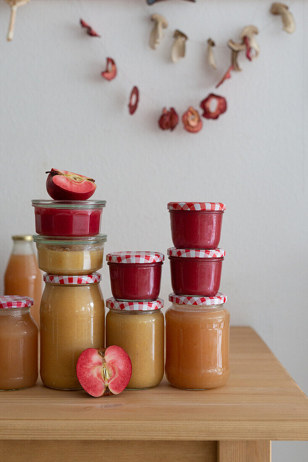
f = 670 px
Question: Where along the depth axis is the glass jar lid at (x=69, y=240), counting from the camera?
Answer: 997 mm from the camera.

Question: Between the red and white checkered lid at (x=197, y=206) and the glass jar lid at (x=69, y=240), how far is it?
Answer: Best guess: 195 mm.

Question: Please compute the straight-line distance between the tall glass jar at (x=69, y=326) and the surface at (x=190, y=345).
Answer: Approximately 181 mm.

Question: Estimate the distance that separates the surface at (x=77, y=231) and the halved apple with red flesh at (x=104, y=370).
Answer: Straight line: 207 mm.

